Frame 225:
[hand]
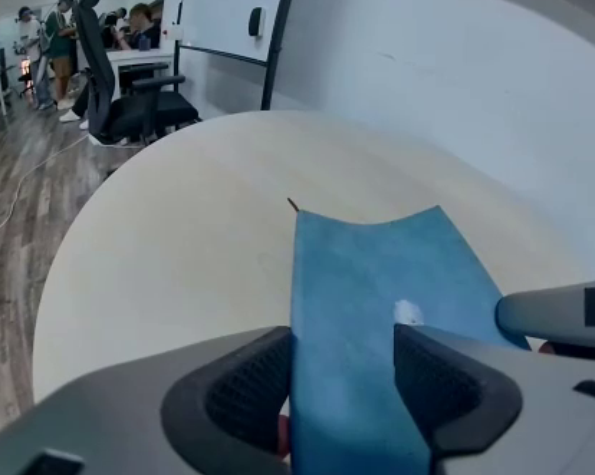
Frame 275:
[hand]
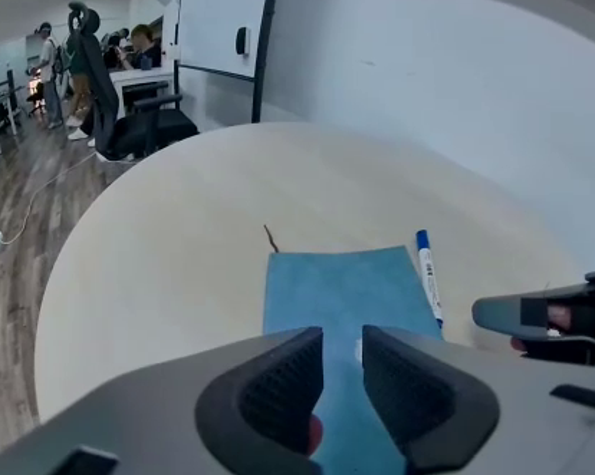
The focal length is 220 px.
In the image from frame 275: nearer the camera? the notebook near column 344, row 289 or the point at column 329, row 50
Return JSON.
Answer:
{"answer": "notebook near column 344, row 289"}
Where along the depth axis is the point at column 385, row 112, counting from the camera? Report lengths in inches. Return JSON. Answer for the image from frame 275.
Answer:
{"answer_in": 29.6}
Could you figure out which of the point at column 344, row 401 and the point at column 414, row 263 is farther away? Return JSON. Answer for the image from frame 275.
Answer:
{"answer": "point at column 414, row 263"}
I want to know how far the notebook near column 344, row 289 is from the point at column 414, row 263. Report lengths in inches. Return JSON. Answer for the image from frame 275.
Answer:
{"answer_in": 4.3}
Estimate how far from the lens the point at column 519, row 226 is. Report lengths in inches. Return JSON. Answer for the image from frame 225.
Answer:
{"answer_in": 13.1}
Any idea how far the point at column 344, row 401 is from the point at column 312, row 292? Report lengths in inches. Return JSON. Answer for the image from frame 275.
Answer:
{"answer_in": 3.8}
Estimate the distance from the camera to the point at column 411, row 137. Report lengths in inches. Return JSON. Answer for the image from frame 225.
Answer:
{"answer_in": 28.5}
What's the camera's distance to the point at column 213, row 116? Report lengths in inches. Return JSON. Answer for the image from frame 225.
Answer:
{"answer_in": 72.6}
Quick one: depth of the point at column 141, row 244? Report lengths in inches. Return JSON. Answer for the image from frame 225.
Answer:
{"answer_in": 7.4}
